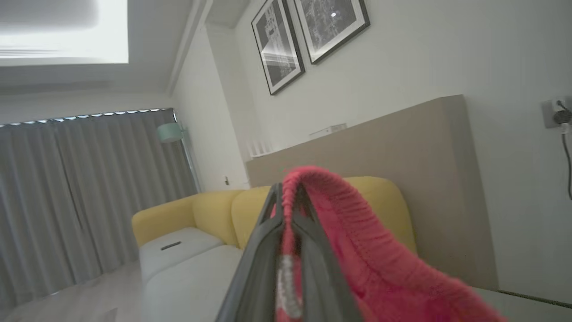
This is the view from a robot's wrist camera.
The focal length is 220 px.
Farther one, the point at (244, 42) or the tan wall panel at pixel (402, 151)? My answer is the point at (244, 42).
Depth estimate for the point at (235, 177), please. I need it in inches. Approximately 84.9 inches.
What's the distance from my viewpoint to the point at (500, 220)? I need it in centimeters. That's 82.7 centimeters.
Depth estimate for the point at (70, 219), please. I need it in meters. Roughly 2.647 meters from the viewpoint.
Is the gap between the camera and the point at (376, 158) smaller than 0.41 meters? no
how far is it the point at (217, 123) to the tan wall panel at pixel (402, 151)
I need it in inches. approx 71.4 inches
